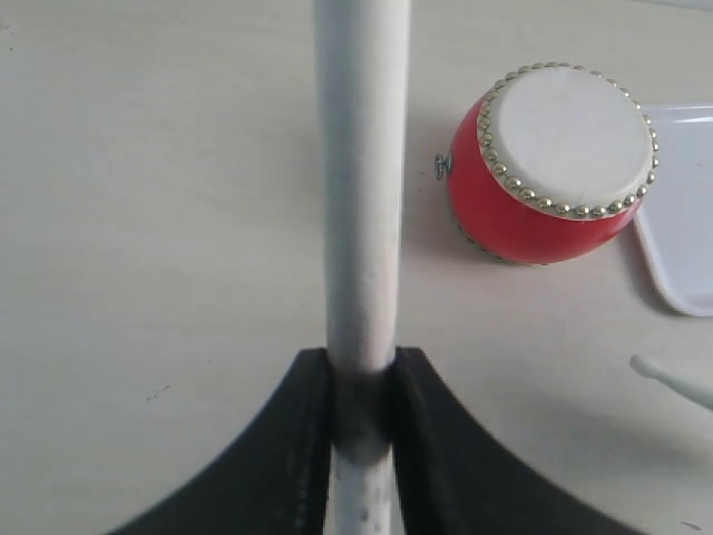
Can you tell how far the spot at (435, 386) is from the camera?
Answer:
97 mm
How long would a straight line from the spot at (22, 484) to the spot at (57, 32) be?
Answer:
378 mm
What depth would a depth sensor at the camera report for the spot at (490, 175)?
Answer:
363 mm
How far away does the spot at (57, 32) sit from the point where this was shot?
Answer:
501 mm
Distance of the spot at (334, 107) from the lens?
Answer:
79 mm
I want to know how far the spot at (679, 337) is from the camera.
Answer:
427 mm
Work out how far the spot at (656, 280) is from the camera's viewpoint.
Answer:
439 mm
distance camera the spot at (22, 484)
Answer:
358 mm
